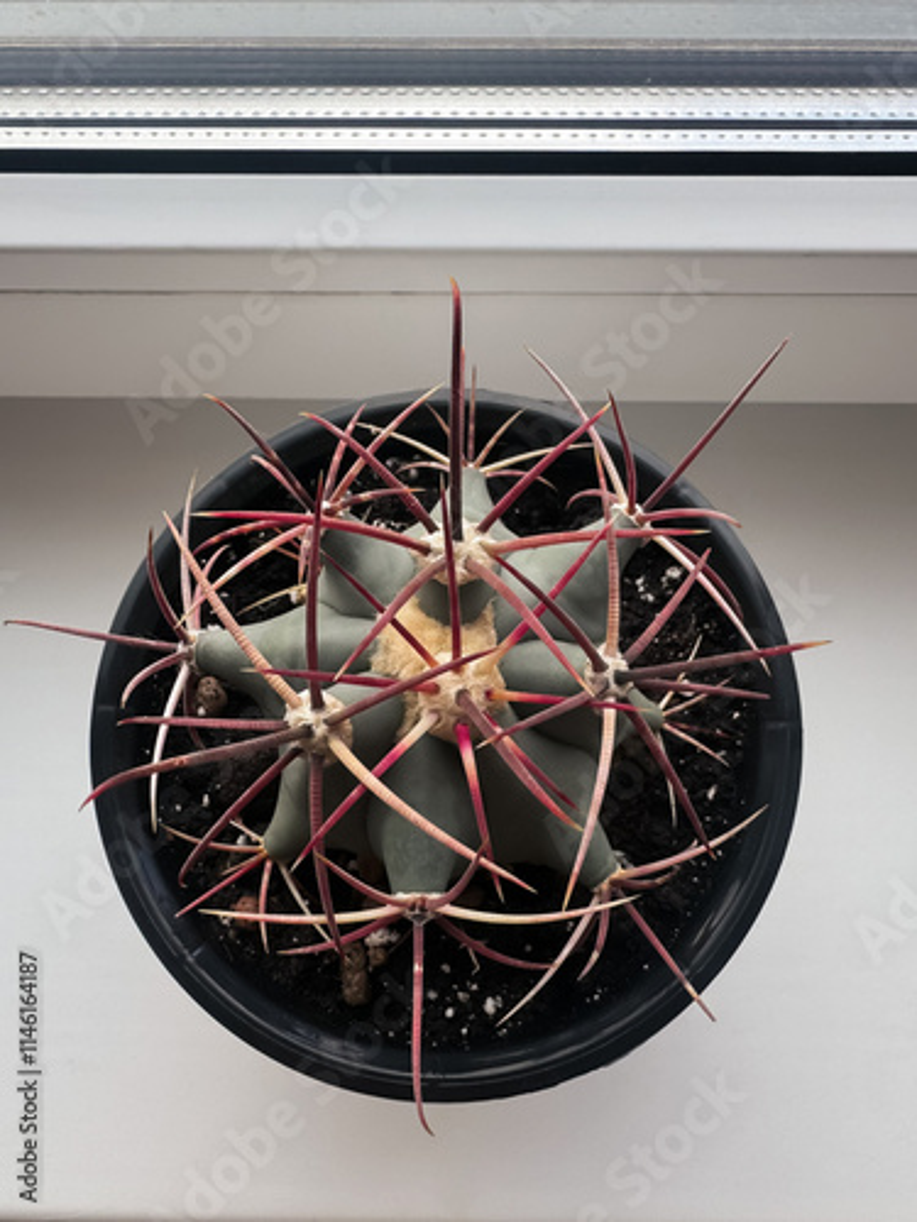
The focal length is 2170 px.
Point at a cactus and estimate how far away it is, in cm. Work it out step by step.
Location: (436, 690)
Opposite edges: (187, 866), (766, 367)
Size in the image = sqrt((766 - 187)**2 + (866 - 367)**2) = 764 px
True size ~ 13.2 cm
Depth = focal length * true size / size in the image = 2170 * 13.2 / 764 = 37.5 cm
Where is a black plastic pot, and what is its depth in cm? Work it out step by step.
Location: (502, 1054)
Opposite edges: (101, 824), (781, 849)
Size in the image = sqrt((781 - 101)**2 + (849 - 824)**2) = 680 px
True size ~ 13.2 cm
Depth = focal length * true size / size in the image = 2170 * 13.2 / 680 = 42.1 cm
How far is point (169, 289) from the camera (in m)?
0.467
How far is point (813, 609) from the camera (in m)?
0.508
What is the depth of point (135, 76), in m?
0.462
